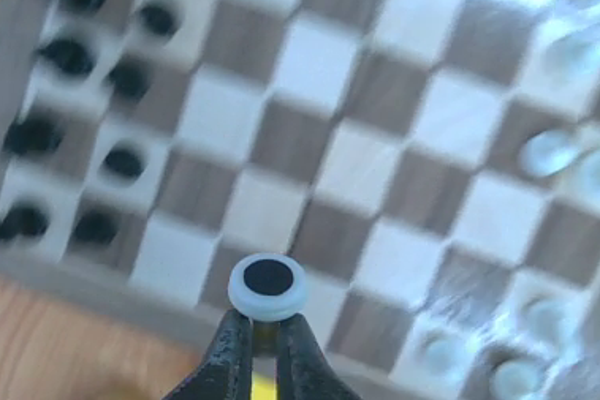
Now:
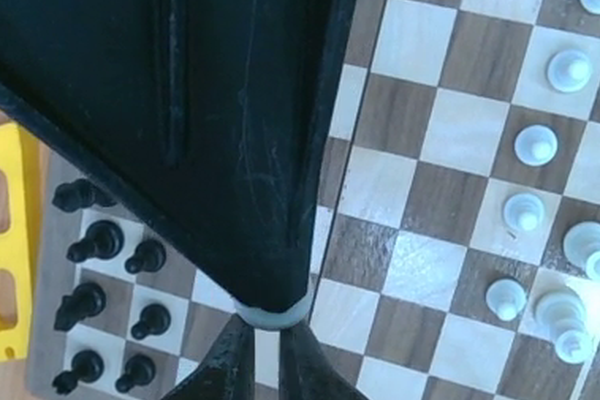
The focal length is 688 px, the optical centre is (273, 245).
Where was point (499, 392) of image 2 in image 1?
[521, 266]
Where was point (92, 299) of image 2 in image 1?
[45, 135]
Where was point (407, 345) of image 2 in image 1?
[429, 204]
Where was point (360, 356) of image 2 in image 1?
[374, 216]
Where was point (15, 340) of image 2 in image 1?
out of view
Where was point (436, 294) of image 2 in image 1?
[466, 148]
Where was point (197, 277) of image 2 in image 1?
[185, 112]
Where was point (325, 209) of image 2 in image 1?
[356, 36]
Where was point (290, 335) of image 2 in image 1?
on the gripper
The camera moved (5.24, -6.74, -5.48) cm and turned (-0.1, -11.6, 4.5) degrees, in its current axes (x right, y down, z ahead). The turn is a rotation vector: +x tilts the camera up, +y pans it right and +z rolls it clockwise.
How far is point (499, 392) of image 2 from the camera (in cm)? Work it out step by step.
Same point in image 1: (521, 266)
Lens distortion: small
Corrected for the turn = (521, 266) rotated by (0.1, 11.6, -4.5) degrees = (694, 240)
Shift in x = 694 − 499 = 195 px
Pixels from centre = 694 − 273 = 421 px
Depth = (focal length × move right − pixels from centre × move ahead) ÷ shift = (688 × 5.24 − 421 × (-5.48)) ÷ 195 = (3605.12 − (-2307.08)) ÷ 195 = 5912.2 ÷ 195 = 30.3 cm
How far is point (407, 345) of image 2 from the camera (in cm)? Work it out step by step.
Same point in image 1: (429, 204)
Lens distortion: small
Corrected for the turn = (429, 204) rotated by (0.1, 11.6, -4.5) degrees = (580, 181)
Shift in x = 580 − 407 = 173 px
Pixels from centre = 580 − 273 = 307 px
Depth = (focal length × move right − pixels from centre × move ahead) ÷ shift = (688 × 5.24 − 307 × (-5.48)) ÷ 173 = (3605.12 − (-1682.36)) ÷ 173 = 5287.48 ÷ 173 = 30.6 cm
